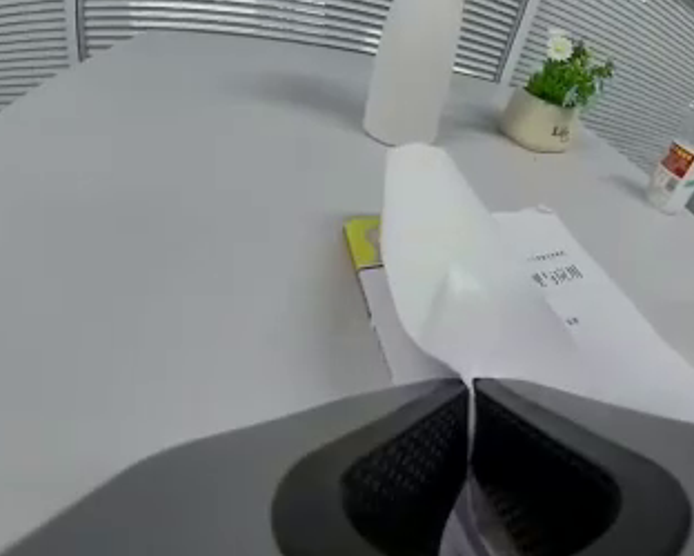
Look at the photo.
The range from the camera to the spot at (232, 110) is 39.1 centimetres.
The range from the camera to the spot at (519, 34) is 63.7 centimetres.
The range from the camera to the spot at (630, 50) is 62.8 centimetres.
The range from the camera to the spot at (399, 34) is 28.6 centimetres.
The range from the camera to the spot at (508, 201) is 31.0 centimetres.
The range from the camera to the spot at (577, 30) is 61.4 centimetres.
